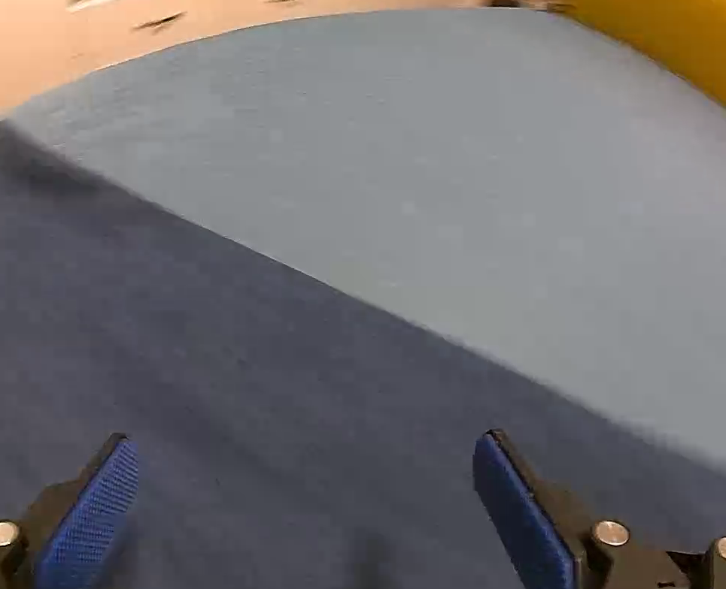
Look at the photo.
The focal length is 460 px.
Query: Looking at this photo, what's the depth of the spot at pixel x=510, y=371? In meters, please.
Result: Its depth is about 0.235m.
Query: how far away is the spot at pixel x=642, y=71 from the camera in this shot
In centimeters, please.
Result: About 90.2cm from the camera.
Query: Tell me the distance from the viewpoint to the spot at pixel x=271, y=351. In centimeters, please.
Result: About 21.6cm.
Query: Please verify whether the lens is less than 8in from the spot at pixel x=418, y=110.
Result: No
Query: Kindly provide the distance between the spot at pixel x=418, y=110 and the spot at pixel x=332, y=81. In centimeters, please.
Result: About 9.8cm apart.
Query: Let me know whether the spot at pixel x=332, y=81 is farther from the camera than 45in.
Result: No
